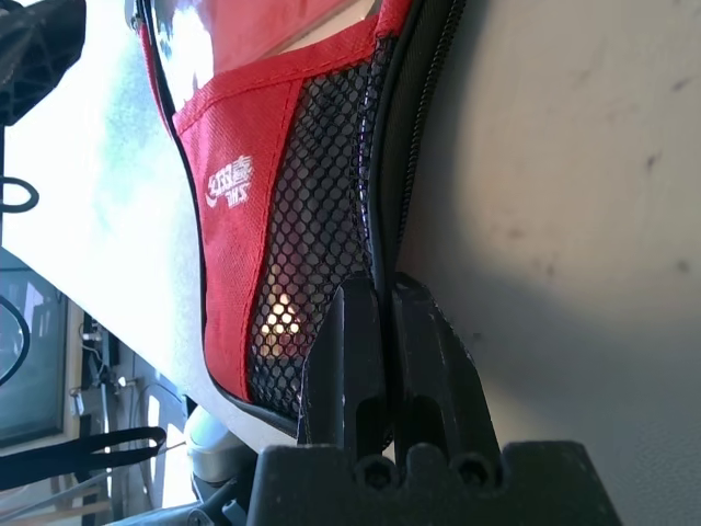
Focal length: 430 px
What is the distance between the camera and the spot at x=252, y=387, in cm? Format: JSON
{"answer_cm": 14.7}

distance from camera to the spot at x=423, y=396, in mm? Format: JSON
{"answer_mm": 78}

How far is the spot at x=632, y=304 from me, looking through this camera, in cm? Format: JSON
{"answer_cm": 9.8}

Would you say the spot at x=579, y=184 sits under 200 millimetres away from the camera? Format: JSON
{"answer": true}

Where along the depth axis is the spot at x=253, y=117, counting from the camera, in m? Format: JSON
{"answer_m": 0.148}

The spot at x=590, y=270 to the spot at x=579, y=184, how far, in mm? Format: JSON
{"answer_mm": 21}

